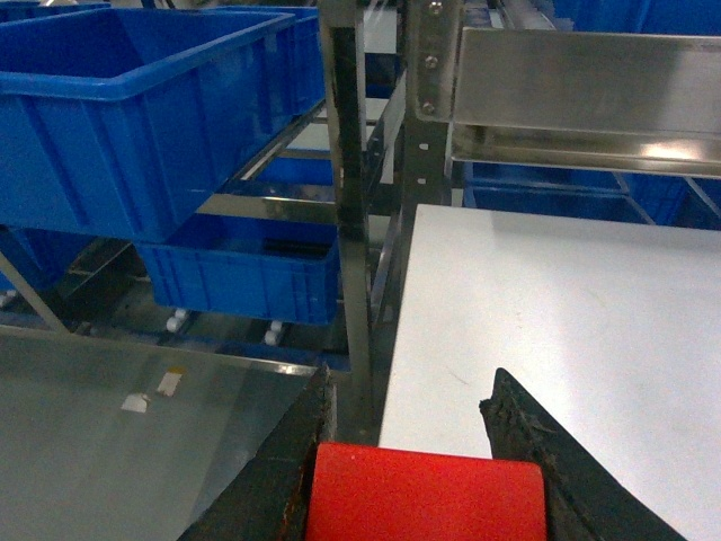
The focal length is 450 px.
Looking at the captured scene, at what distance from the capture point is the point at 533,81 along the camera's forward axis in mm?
333

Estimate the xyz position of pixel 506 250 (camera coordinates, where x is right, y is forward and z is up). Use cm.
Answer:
(13.0, 43.0, 2.7)

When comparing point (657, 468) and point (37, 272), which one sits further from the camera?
point (37, 272)

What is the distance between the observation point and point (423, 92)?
1.594 feet

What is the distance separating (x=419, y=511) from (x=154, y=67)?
1.591 ft

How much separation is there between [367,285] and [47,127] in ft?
1.476

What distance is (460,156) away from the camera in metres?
0.415

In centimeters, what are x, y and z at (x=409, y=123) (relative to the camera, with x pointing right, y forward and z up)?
(4.6, 52.6, 18.1)

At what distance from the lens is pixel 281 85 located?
0.758m

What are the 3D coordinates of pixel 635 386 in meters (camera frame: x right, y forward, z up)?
(0.193, 0.327, -0.078)

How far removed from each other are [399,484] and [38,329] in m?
1.174

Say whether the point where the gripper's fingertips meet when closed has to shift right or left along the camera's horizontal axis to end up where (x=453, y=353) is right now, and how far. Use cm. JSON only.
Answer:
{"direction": "right", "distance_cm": 5.5}

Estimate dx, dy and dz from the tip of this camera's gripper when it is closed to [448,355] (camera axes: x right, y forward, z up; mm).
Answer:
(52, 246, -36)

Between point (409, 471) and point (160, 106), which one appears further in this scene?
point (160, 106)

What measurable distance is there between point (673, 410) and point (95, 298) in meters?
1.125

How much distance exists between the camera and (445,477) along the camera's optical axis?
2.60 inches

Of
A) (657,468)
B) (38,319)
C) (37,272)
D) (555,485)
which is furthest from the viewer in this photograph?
(38,319)

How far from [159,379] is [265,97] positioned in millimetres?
841

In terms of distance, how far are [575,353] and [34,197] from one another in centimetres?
55.1

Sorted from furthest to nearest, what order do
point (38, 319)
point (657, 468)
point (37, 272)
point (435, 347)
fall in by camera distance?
1. point (38, 319)
2. point (37, 272)
3. point (435, 347)
4. point (657, 468)

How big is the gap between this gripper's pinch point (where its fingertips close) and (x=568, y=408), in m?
0.259

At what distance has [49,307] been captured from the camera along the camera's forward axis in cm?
91.1

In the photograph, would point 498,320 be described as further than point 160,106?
No

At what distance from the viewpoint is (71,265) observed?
1133 mm

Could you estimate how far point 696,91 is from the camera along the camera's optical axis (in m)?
0.315

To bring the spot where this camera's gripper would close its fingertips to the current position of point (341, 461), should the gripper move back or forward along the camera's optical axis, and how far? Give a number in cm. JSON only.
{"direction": "back", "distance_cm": 3.1}

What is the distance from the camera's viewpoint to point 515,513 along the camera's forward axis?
68 millimetres
